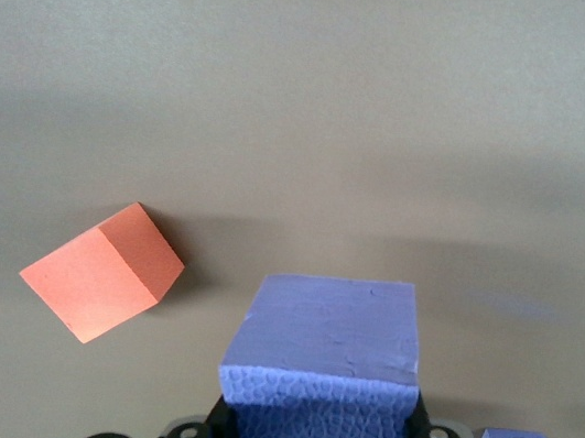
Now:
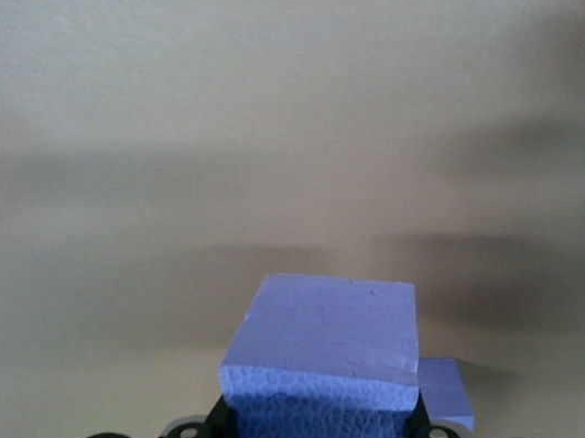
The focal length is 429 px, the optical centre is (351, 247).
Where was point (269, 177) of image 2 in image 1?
[455, 291]
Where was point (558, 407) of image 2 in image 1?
out of view
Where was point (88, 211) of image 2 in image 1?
hidden
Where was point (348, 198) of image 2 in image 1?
[506, 313]
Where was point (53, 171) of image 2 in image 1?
[292, 261]
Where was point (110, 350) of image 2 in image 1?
hidden
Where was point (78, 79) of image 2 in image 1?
[340, 202]
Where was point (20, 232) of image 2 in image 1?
[245, 301]
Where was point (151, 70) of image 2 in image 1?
[397, 206]
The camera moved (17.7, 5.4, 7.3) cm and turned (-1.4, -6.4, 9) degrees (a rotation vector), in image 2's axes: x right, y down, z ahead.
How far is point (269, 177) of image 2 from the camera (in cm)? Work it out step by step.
Match in image 1: (455, 291)
Lens distortion: small
Corrected for the turn = (455, 291) rotated by (1.4, 6.4, -9) degrees = (512, 261)
Parallax in x = 512 - 269 = 243 px
Pixels from centre = 512 - 351 = 161 px
Depth = (focal length * move right - pixels from centre * move ahead) / parallax = (429 * 17.7 - 161 * 7.3) / 243 = (7593.3 - 1175.3) / 243 = 6418 / 243 = 26.4 cm
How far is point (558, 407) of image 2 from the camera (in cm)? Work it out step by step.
Match in image 1: out of view, so can't triangulate
Depth by eye ≈ 33.1 cm
